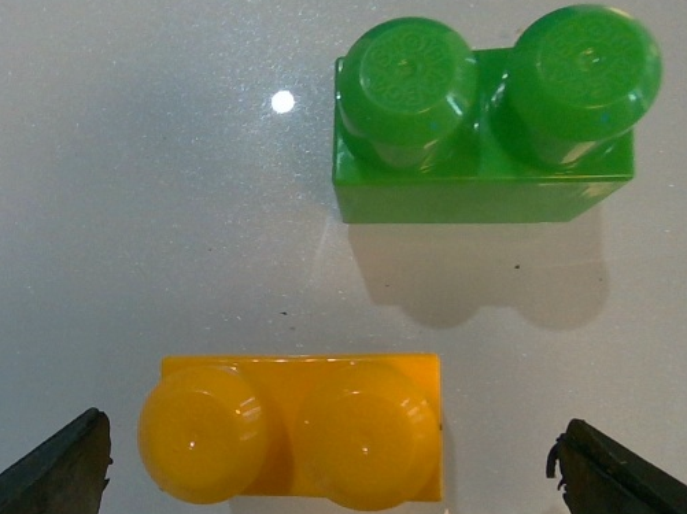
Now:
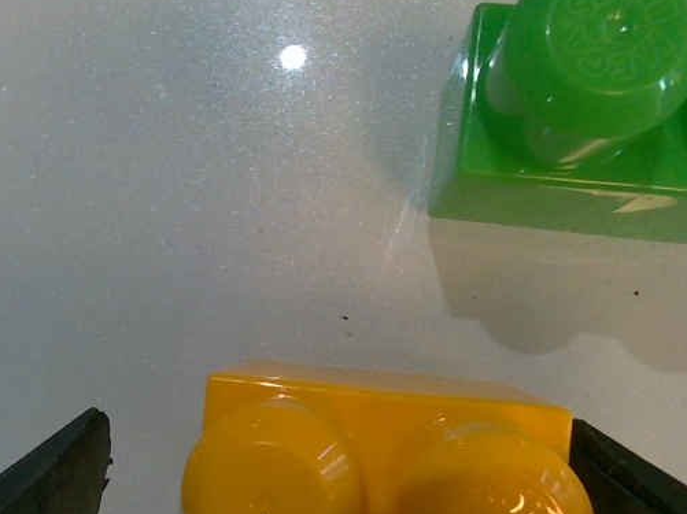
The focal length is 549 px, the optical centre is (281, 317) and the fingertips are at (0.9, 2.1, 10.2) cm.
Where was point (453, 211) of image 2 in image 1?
[358, 217]
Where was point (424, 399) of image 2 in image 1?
[327, 359]
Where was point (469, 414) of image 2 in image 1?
[361, 366]
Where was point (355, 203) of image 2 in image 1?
[288, 220]
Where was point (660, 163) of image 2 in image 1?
[481, 159]
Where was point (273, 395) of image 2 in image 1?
[209, 366]
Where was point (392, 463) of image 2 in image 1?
[302, 407]
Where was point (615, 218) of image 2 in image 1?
[474, 207]
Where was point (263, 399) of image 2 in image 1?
[198, 366]
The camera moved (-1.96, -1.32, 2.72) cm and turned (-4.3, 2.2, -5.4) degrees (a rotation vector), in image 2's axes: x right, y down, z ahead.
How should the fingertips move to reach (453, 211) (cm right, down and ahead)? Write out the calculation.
Same point in image 1: (358, 217)
Lens distortion: small
With the camera's turn undone = (358, 217) rotated by (4.3, -2.2, 5.4) degrees = (349, 181)
Disparity in x = 349 − 453 = -104 px
Pixels from centre = 349 − 281 = 68 px
Depth = (focal length × move right − pixels from centre × move ahead) / disparity = (549 × (-1.96) − 68 × 2.72) / (-104) = (-1076.04 − 184.96) / (-104) = -1261 / (-104) = 12.1 cm
Right of the camera = (x − centre x) × depth / focal length = (453 − 281) × 12.1 / 549 = 3.8 cm
Down from the camera = (y − centre y) × depth / focal length = (211 − 317) × 12.1 / 549 = -2.3 cm
Offset = (right, down, depth) − fingertips = (3.8, -2.3, 12.1) − (0.9, 2.1, 10.2) = (2.9, -4.4, 1.9) cm
Would closing now pinch that exact spot? no
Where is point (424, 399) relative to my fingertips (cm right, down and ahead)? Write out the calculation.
Same point in image 1: (327, 359)
Lens distortion: small
With the camera's turn undone = (327, 359) rotated by (4.3, -2.2, 5.4) degrees = (304, 321)
Disparity in x = 304 − 424 = -120 px
Pixels from centre = 304 − 281 = 23 px
Depth = (focal length × move right − pixels from centre × move ahead) / disparity = (549 × (-1.96) − 23 × 2.72) / (-120) = (-1076.04 − 62.56) / (-120) = -1138.6 / (-120) = 9.5 cm
Right of the camera = (x − centre x) × depth / focal length = (424 − 281) × 9.5 / 549 = 2.5 cm
Down from the camera = (y − centre y) × depth / focal length = (399 − 317) × 9.5 / 549 = 1.4 cm
Offset = (right, down, depth) − fingertips = (2.5, 1.4, 9.5) − (0.9, 2.1, 10.2) = (1.6, -0.7, -0.7) cm
Would closing now pinch that exact spot? yes
